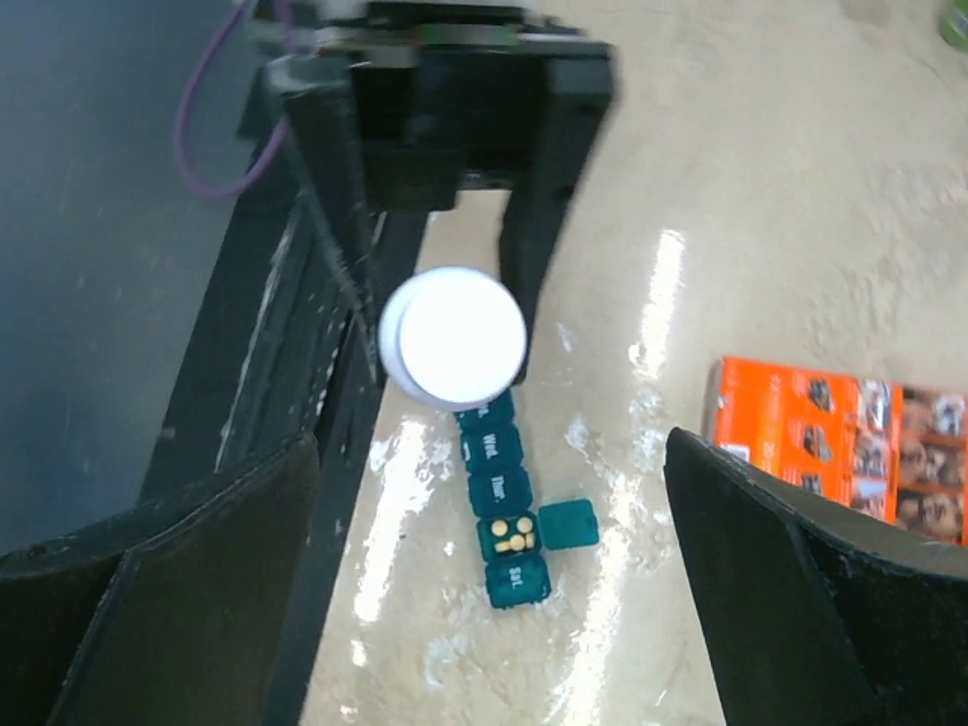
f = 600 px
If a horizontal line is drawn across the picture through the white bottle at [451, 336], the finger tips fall below it.
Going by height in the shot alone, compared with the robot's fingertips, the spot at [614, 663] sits lower.
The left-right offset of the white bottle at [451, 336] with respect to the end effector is 12 mm to the left.
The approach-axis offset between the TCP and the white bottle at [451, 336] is 40 mm.
